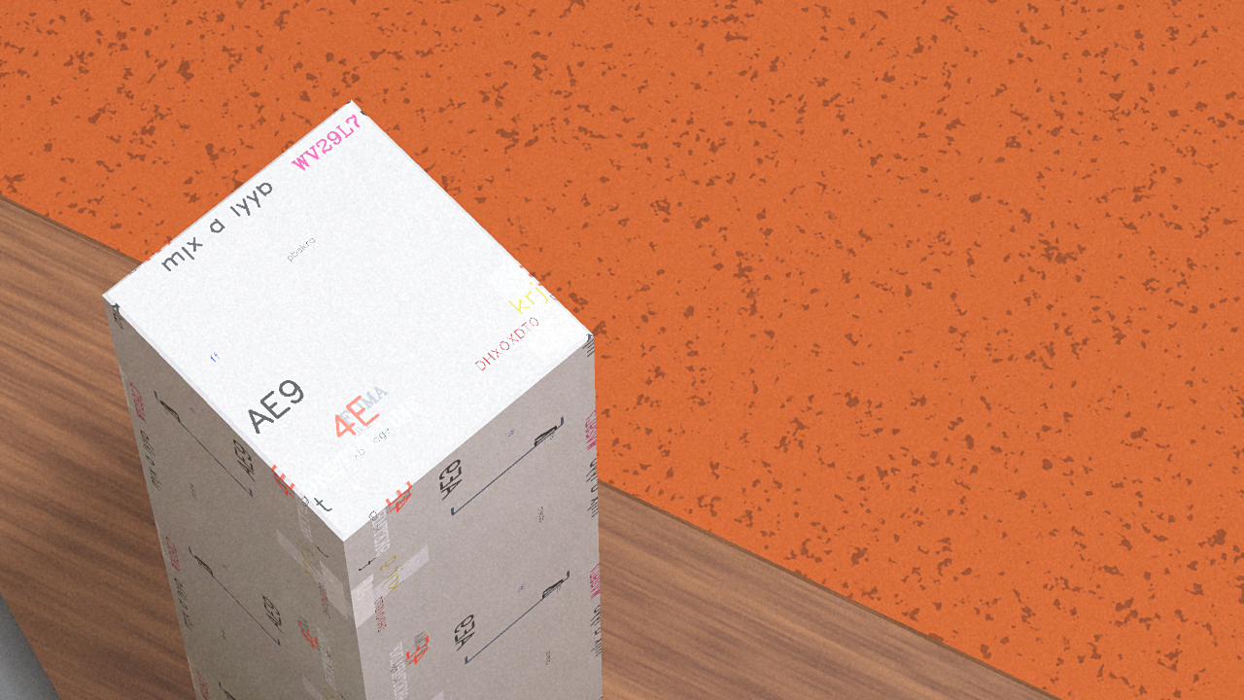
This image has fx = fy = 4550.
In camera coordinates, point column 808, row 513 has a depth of 2.05 meters.
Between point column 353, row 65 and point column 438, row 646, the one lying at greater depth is point column 353, row 65.
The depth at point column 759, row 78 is 2.15 meters.
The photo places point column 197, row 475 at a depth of 0.91 meters.
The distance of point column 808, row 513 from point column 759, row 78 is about 0.23 meters.
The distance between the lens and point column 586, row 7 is 2.17 meters.
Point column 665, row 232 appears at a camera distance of 2.12 meters.
